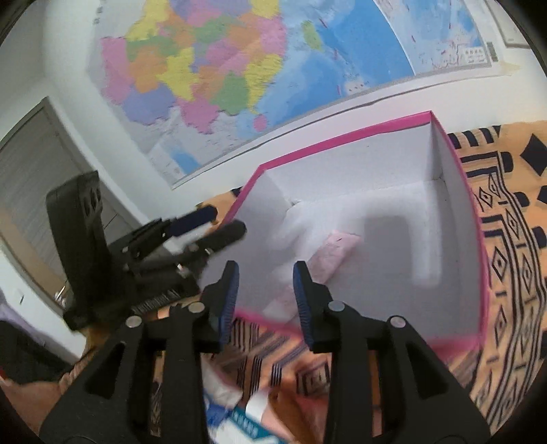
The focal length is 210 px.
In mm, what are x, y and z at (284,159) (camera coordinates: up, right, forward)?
(89, 30, 330)

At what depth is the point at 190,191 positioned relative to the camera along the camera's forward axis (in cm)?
67.7

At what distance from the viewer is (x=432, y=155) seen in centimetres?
20.1

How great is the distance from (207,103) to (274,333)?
419 mm

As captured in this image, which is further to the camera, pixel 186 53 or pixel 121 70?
pixel 121 70

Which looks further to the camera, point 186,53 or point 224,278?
point 186,53

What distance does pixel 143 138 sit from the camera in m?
0.578

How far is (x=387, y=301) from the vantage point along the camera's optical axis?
0.178 metres

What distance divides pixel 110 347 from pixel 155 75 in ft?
1.726

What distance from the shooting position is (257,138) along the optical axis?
15.19 inches

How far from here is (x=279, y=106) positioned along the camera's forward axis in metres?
0.314

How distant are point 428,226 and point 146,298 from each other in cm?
28.3

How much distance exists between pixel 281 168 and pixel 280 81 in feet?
0.476

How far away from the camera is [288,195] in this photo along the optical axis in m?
0.395

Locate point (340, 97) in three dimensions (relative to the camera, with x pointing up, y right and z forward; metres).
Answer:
(0.168, 0.108, 0.255)

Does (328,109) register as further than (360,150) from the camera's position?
Yes

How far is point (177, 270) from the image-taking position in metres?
0.124

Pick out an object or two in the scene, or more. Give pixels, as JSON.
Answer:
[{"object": "grey door", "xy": [30, 177]}]
